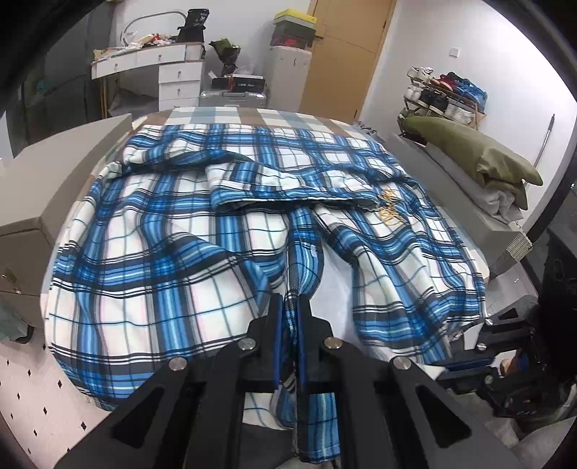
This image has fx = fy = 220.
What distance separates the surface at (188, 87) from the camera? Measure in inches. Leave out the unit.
45.8
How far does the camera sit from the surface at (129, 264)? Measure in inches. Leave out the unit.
6.3
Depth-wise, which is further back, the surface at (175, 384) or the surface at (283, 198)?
surface at (283, 198)
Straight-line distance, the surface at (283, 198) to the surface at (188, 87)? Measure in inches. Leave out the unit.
62.7
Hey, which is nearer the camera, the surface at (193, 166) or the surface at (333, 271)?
surface at (333, 271)
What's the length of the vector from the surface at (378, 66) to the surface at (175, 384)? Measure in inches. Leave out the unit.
104.4
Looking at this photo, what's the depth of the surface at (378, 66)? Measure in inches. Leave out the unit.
63.1
